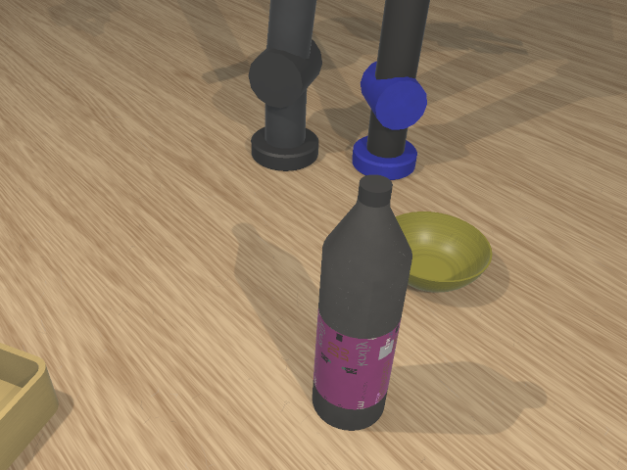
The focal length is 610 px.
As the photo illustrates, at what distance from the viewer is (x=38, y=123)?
4.092ft

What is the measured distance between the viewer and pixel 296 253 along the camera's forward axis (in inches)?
37.59

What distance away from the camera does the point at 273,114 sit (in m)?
1.10

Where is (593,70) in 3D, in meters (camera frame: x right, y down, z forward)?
(0.722, -0.424, 1.592)

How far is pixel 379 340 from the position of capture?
61.7cm

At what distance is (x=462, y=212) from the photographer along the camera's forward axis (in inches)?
41.78

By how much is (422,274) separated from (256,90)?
43.5cm

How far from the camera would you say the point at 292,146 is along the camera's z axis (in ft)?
3.74

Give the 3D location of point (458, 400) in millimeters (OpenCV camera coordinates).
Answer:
(176, 202, 746)

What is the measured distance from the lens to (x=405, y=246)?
22.81 inches

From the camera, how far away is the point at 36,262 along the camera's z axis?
909mm

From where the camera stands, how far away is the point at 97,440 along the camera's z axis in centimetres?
67.9

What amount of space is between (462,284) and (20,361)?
569 millimetres

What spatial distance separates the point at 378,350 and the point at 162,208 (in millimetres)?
546

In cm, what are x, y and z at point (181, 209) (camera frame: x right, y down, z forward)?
(-22.4, -4.4, 103.4)
